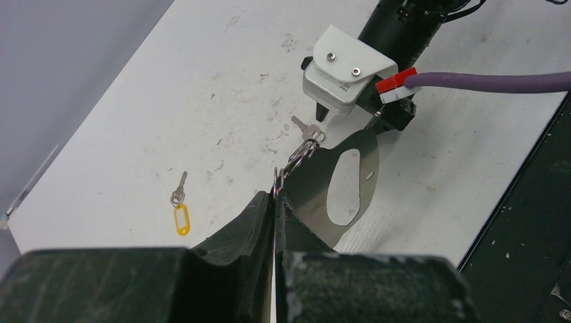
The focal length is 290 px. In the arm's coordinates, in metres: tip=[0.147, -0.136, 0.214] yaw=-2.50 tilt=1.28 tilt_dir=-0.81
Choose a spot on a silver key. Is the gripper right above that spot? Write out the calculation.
Silver key: at (177, 198)
Spot straight below the gripper: (348, 243)
Gap right in the image ≈ -0.256 m
Gap up in the image ≈ 0.075 m
Image right, in the arm's axes = (cos(yaw), sin(yaw)) = (cos(-2.50), sin(-2.50)) = (-0.801, -0.598)
Image up, in the arm's axes = (-sin(yaw), cos(yaw)) = (0.598, -0.801)
Move = gap right * image right + gap up * image up = -0.256 * (-0.801, -0.598) + 0.075 * (0.598, -0.801) = (0.250, 0.093) m
New position = tip + move = (0.147, -0.136) + (0.250, 0.093) = (0.397, -0.043) m
Length of the move = sqrt(0.250^2 + 0.093^2) = 0.267 m
Lined up (within 0.02 m)? 0.267 >= 0.02, so no
